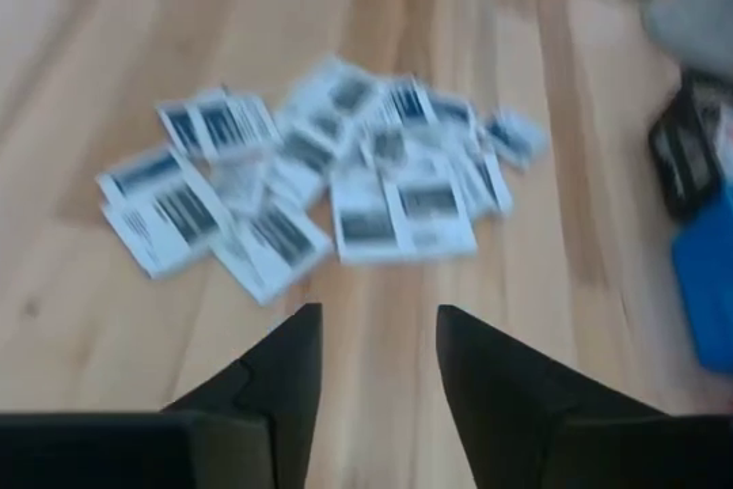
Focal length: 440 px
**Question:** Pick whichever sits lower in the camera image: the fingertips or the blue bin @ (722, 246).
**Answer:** the fingertips

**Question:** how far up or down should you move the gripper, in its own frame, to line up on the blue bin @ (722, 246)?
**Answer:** 3.8 cm down

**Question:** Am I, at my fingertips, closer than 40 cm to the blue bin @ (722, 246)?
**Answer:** yes

